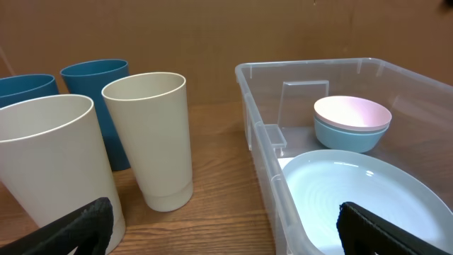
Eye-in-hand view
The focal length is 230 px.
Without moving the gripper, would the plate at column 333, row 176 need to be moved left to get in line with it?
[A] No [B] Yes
[B]
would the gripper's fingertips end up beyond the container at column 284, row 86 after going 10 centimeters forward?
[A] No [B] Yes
[A]
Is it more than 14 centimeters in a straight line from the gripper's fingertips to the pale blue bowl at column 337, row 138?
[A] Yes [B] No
[A]
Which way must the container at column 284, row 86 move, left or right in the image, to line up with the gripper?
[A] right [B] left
[B]
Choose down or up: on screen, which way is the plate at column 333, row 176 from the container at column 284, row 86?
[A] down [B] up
[A]
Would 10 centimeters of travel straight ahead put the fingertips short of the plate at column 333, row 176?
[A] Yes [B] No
[A]
